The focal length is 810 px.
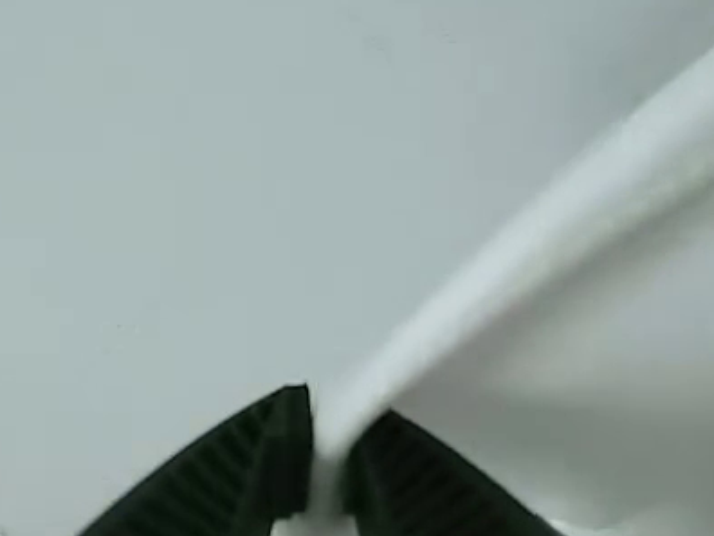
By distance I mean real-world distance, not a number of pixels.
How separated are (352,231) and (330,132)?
0.058 meters

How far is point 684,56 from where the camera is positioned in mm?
426

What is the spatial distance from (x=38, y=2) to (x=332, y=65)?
13.9cm

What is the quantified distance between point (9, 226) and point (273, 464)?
35.9cm

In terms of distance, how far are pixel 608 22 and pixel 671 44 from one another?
0.038m

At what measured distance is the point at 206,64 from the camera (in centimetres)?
39.9

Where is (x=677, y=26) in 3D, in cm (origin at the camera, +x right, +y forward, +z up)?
(16.3, 41.6, 12.3)

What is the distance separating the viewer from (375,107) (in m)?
0.418

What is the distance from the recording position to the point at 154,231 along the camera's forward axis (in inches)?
17.13

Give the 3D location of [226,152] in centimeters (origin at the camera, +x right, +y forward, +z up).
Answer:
(-6.8, 42.0, 6.0)

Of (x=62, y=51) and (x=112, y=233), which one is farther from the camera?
(x=112, y=233)

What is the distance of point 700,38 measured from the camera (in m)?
0.422

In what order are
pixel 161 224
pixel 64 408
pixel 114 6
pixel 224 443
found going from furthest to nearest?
pixel 64 408, pixel 161 224, pixel 114 6, pixel 224 443

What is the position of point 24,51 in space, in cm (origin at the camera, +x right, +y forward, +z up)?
(-15.7, 38.6, 10.2)

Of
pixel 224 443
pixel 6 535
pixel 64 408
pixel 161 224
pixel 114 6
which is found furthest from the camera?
pixel 6 535

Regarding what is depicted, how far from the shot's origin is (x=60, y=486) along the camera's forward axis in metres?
0.505

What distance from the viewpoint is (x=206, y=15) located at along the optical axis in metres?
0.389

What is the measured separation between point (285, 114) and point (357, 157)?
44 mm

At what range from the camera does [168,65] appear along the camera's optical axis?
39.8 cm

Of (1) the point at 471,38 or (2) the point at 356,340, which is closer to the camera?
(1) the point at 471,38

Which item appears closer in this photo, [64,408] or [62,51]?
[62,51]

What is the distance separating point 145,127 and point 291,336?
14.5 centimetres

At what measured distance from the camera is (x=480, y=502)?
0.104 metres
